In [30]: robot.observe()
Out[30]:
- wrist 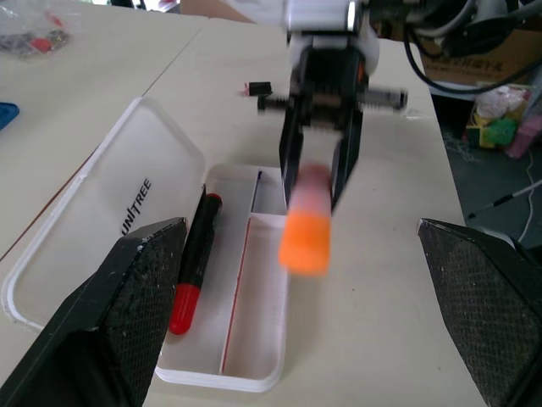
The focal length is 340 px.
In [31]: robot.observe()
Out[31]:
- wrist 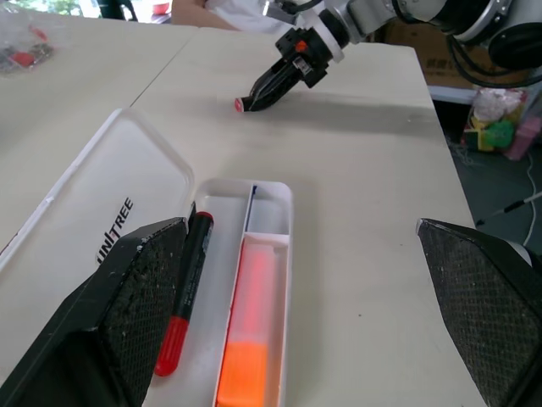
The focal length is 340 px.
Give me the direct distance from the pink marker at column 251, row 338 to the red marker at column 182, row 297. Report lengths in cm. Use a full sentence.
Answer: Measured in 3D, the distance from the pink marker at column 251, row 338 to the red marker at column 182, row 297 is 5 centimeters.
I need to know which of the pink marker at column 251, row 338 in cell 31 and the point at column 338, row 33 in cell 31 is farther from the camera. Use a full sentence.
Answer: Given the pink marker at column 251, row 338 in cell 31 and the point at column 338, row 33 in cell 31, the farther one from the lens is the point at column 338, row 33 in cell 31.
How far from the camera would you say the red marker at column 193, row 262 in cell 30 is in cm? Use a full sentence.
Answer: The z-distance from the camera to the red marker at column 193, row 262 in cell 30 is 25 centimeters.
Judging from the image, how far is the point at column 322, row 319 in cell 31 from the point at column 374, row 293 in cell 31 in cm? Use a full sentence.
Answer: The direct distance between the point at column 322, row 319 in cell 31 and the point at column 374, row 293 in cell 31 works out to 5 centimeters.
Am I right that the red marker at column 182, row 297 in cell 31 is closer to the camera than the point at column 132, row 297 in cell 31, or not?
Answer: no
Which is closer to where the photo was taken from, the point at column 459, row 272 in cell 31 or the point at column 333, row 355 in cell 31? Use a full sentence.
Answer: Between the point at column 459, row 272 in cell 31 and the point at column 333, row 355 in cell 31, the lens is nearest to the point at column 459, row 272 in cell 31.
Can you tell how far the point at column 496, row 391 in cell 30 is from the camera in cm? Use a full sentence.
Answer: The z-distance from the camera to the point at column 496, row 391 in cell 30 is 7 centimeters.
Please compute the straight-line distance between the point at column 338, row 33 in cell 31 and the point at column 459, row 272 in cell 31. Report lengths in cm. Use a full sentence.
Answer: In the real scene, the point at column 338, row 33 in cell 31 and the point at column 459, row 272 in cell 31 are separated by 35 centimeters, point to point.
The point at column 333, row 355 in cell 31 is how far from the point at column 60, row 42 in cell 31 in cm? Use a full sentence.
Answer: The segment joining the point at column 60, row 42 in cell 31 and the point at column 333, row 355 in cell 31 has a length of 64 centimeters.
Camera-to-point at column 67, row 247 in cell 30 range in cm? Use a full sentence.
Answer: The point at column 67, row 247 in cell 30 is at a depth of 19 centimeters.
